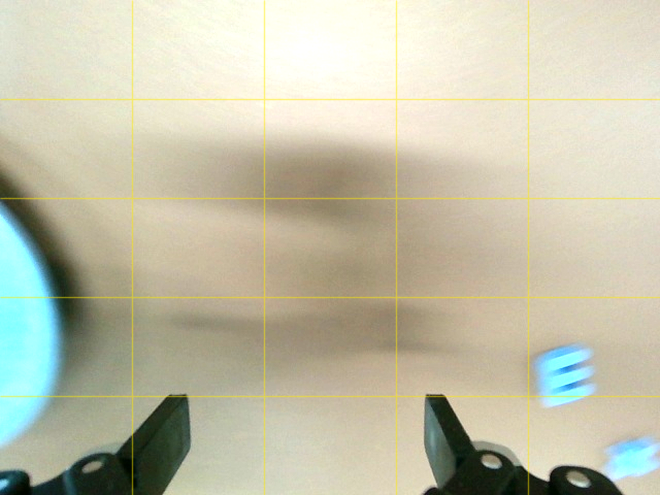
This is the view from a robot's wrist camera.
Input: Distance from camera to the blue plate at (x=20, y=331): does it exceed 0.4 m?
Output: no
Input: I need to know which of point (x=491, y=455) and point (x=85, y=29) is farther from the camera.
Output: point (x=85, y=29)
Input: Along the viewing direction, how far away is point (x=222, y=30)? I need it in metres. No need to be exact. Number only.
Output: 0.18
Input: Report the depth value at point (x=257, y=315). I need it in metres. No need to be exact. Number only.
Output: 0.23
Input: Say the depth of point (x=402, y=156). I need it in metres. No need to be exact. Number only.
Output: 0.20
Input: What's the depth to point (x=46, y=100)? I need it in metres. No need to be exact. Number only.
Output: 0.18
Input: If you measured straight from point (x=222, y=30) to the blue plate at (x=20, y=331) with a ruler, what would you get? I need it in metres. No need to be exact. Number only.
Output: 0.19
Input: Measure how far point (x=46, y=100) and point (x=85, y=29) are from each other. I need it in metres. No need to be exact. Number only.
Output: 0.04
